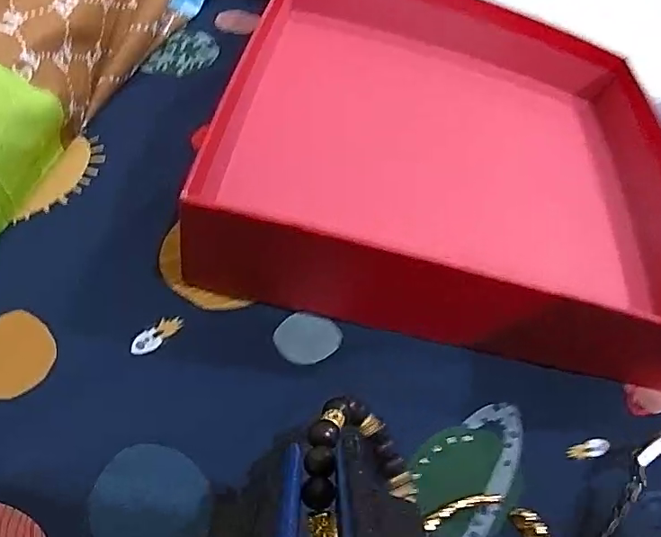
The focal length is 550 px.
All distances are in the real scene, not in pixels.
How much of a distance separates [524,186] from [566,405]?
0.131 metres

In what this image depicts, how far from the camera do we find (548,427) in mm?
208

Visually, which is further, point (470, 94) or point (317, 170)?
point (470, 94)

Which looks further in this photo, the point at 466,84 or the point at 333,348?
the point at 466,84

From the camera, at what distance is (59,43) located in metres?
0.231

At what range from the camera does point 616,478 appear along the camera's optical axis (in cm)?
20.1

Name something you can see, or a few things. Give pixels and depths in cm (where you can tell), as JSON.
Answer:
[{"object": "dark bead bracelet", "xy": [320, 445]}, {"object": "empty red box", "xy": [432, 147], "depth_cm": 29.4}]

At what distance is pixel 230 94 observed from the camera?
21.2 cm

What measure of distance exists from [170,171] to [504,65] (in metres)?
0.253

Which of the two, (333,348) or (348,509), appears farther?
(333,348)

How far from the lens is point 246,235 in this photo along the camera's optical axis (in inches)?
7.11

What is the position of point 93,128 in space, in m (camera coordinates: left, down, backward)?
(0.118, -0.073, -0.256)

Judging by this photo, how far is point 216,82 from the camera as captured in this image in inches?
11.61

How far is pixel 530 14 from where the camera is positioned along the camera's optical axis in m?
0.334

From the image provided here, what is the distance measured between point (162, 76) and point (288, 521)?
270 mm

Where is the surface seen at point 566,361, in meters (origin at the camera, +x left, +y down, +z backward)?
(-0.101, 0.038, -0.219)

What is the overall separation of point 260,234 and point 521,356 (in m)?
0.120

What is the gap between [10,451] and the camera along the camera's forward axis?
15.8 centimetres
